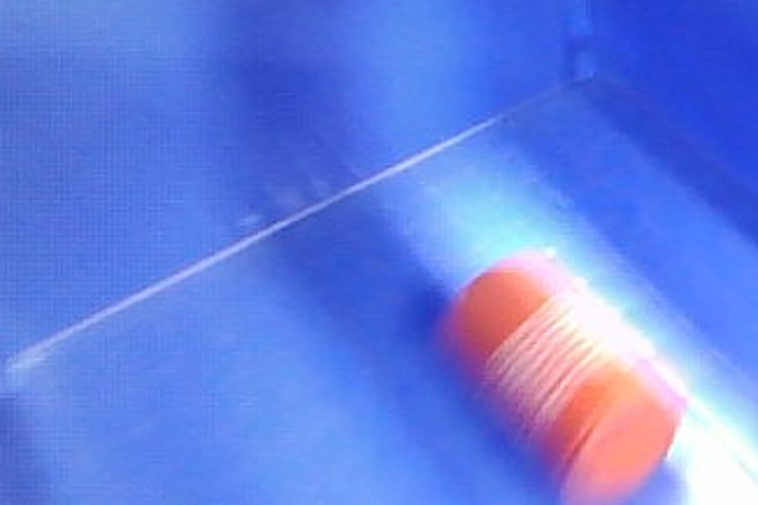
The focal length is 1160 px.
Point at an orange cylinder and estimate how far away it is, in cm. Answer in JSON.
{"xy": [552, 354], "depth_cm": 36.6}
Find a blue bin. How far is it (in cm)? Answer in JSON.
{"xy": [201, 87], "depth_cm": 42.1}
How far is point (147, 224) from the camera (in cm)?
44.4
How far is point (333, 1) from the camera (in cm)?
43.1
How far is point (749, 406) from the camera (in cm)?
39.1
